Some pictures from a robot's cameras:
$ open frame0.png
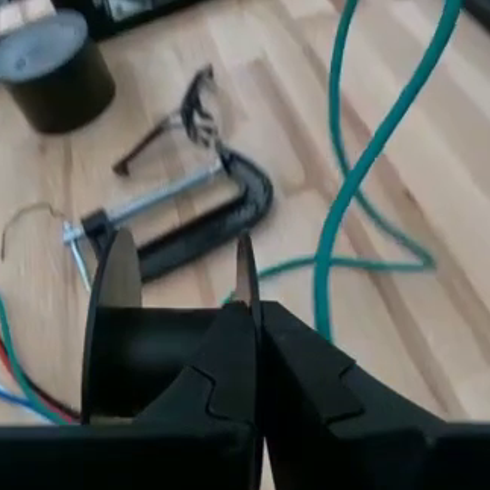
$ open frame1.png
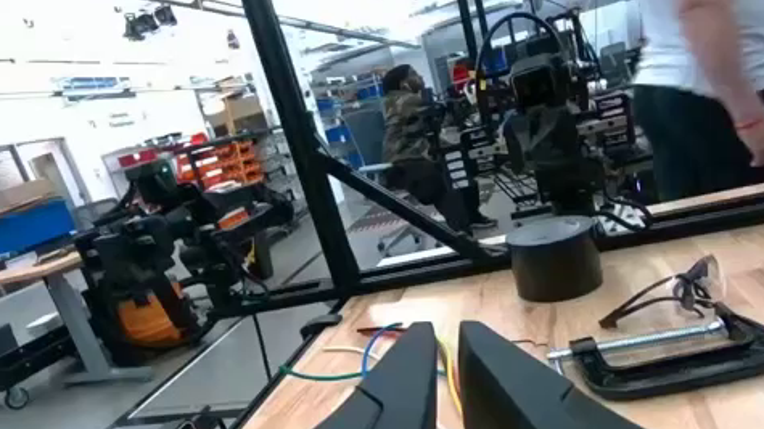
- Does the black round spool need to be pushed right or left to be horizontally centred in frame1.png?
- left
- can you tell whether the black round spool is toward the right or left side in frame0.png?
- left
